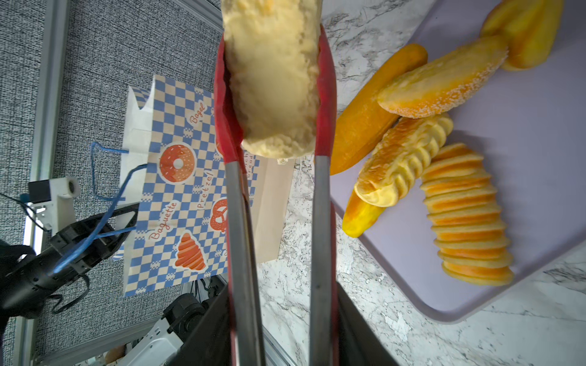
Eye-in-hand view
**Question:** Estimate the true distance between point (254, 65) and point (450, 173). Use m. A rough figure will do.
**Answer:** approx. 0.25 m

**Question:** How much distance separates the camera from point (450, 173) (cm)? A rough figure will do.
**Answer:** approx. 23 cm

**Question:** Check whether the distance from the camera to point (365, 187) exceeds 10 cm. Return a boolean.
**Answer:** true

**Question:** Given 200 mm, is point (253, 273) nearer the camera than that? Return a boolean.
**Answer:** true

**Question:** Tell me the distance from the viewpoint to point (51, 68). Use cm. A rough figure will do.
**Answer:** approx. 46 cm

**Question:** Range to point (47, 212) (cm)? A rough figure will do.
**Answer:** approx. 31 cm

